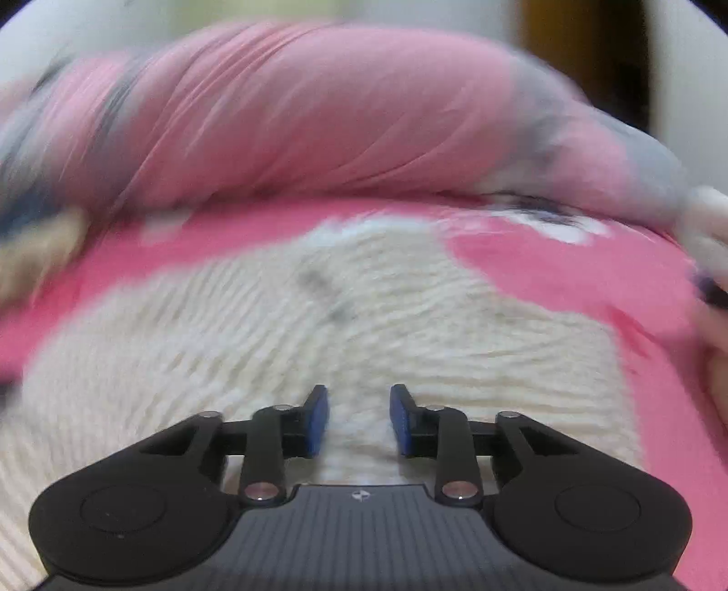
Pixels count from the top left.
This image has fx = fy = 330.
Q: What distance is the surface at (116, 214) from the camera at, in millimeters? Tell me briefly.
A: From the viewpoint of this photo, the surface at (116, 214) is 480 mm away.
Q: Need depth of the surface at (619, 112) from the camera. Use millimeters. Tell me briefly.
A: The distance from the camera to the surface at (619, 112) is 1407 mm.
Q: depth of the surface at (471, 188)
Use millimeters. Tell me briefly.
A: Seen from the camera, the surface at (471, 188) lies at a depth of 499 mm.
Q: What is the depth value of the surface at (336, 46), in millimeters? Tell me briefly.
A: Measured from the camera, the surface at (336, 46) is 352 mm away.
